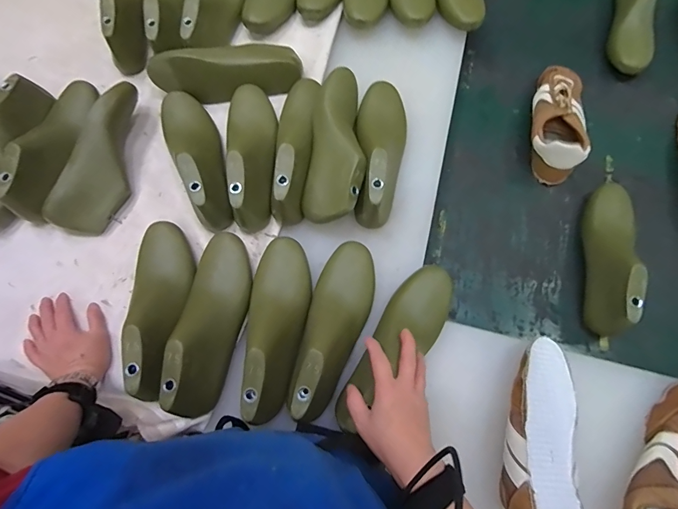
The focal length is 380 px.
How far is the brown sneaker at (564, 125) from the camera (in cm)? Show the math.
Edge pixels: (557, 65), (560, 183)
True size parallel to the image plane ≈ 20.7 cm
Size in the image = sqrt((560 - 557)^2 + (183 - 65)^2) = 118 px
Distance = focal length * true size / size in the image = 380 * 20.7 / 118 = 66.7 cm
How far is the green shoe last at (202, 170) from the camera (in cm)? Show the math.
Edge pixels: (174, 91), (225, 229)
True size parallel to the image plane ≈ 22.5 cm
Size in the image = sqrt((225 - 174)^2 + (229 - 91)^2) = 147 px
Distance = focal length * true size / size in the image = 380 * 22.5 / 147 = 58.2 cm
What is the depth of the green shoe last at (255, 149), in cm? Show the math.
Edge pixels: (257, 86), (245, 232)
True size parallel to the image plane ≈ 22.1 cm
Size in the image = sqrt((257 - 245)^2 + (232 - 86)^2) = 146 px
Distance = focal length * true size / size in the image = 380 * 22.1 / 146 = 57.5 cm
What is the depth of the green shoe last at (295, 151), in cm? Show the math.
Edge pixels: (304, 78), (283, 225)
True size parallel to the image plane ≈ 22.3 cm
Size in the image = sqrt((304 - 283)^2 + (225 - 78)^2) = 148 px
Distance = focal length * true size / size in the image = 380 * 22.3 / 148 = 57.3 cm
